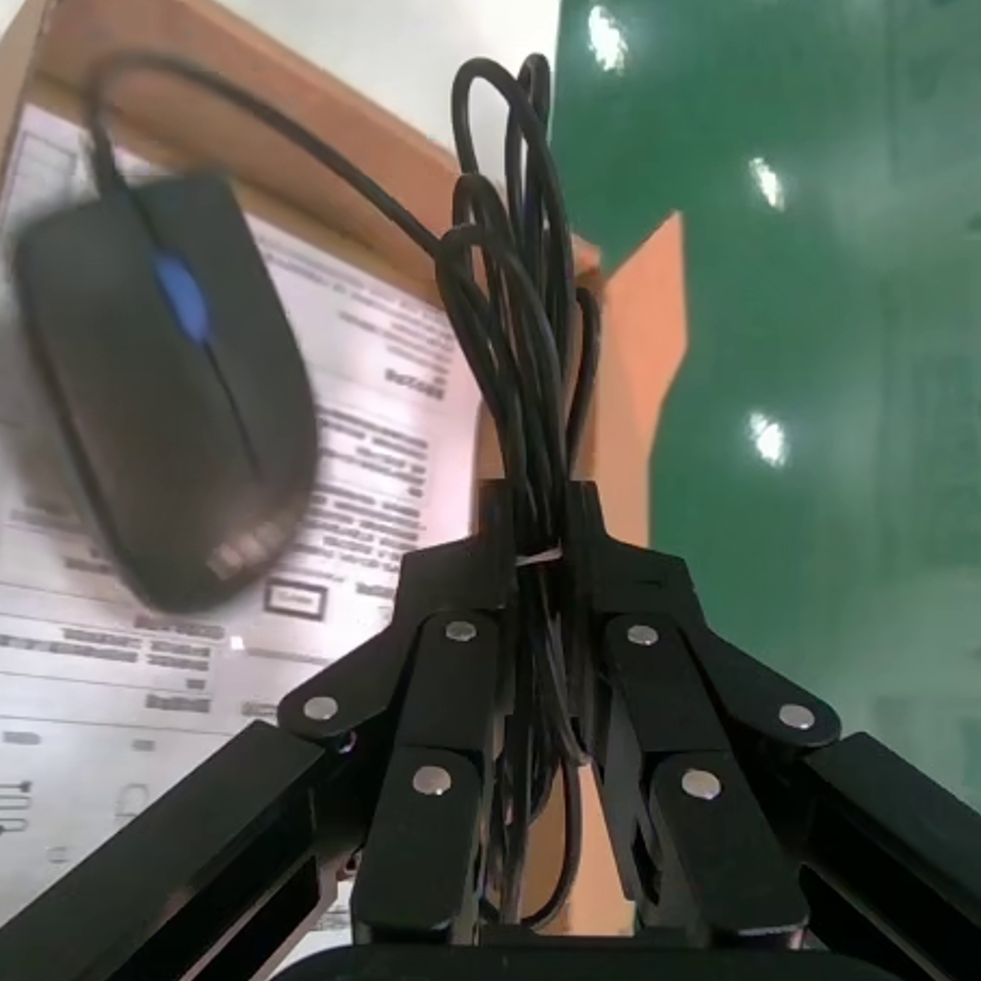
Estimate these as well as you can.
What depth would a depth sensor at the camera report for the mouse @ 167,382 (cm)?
Around 23.9 cm.
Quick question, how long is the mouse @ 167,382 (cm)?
I'd say 10.7 cm.
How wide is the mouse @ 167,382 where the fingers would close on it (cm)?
6.8 cm
